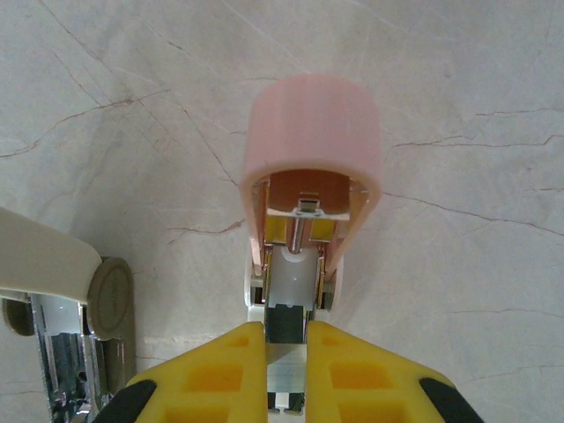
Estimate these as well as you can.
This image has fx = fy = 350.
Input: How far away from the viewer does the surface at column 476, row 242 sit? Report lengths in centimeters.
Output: approx. 11.8cm
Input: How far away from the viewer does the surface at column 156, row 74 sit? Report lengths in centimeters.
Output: approx. 11.2cm
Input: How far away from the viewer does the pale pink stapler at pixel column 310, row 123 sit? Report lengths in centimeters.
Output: approx. 4.8cm
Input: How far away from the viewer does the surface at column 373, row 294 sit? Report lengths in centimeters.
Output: approx. 12.2cm
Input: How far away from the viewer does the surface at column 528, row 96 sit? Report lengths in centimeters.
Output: approx. 11.0cm
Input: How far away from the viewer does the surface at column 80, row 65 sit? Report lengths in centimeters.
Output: approx. 11.2cm
